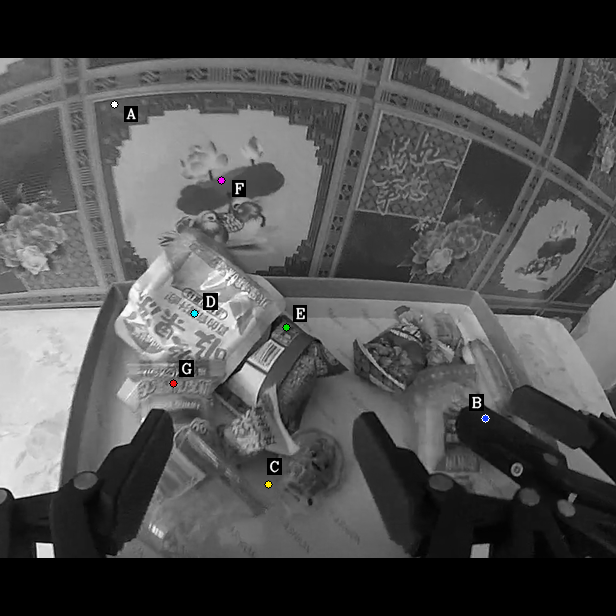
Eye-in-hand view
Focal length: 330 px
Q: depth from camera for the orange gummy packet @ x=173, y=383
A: 0.144 metres
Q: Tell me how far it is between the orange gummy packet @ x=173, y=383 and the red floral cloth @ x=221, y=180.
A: 0.110 metres
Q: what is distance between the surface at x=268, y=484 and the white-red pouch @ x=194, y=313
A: 0.097 metres
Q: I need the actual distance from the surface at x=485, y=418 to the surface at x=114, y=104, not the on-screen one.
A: 0.218 metres
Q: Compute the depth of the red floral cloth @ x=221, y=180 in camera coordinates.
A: 0.164 metres
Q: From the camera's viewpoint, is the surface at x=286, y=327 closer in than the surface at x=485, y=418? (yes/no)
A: no
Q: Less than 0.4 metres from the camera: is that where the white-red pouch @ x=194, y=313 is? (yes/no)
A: yes
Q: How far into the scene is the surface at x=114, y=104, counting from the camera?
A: 0.116 metres
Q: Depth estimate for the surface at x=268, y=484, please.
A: 0.146 metres
